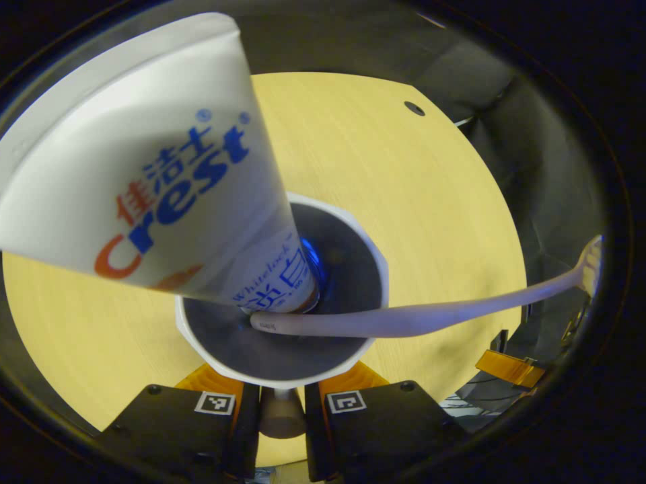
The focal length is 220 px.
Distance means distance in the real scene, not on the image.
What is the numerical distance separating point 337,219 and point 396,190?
239mm

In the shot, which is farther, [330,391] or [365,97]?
[365,97]

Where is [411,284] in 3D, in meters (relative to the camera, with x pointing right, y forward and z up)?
(0.120, 0.264, -0.063)

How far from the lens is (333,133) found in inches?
11.68

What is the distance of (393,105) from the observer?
1.219 feet

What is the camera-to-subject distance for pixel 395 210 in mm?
286

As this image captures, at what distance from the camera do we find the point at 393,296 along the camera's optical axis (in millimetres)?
253

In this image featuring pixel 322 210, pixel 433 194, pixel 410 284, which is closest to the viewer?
pixel 322 210

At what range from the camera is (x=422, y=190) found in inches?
12.34

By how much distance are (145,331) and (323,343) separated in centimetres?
22.2

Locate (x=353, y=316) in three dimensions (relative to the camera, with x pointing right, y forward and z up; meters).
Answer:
(0.012, 0.074, -0.031)

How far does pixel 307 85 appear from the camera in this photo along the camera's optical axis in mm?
322

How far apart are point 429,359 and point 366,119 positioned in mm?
460

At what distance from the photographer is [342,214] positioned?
3.69 inches

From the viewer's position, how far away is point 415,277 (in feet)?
0.88

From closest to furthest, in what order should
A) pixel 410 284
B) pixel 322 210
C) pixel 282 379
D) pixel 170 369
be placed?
1. pixel 282 379
2. pixel 322 210
3. pixel 170 369
4. pixel 410 284

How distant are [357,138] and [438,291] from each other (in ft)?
0.95

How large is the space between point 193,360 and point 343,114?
471 millimetres

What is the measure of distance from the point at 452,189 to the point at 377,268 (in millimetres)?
358

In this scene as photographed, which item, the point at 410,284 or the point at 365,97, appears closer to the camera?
the point at 410,284

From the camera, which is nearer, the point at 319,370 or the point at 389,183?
the point at 319,370

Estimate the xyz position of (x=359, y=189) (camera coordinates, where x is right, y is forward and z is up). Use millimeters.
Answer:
(52, 280, 79)

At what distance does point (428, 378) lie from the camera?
236 mm
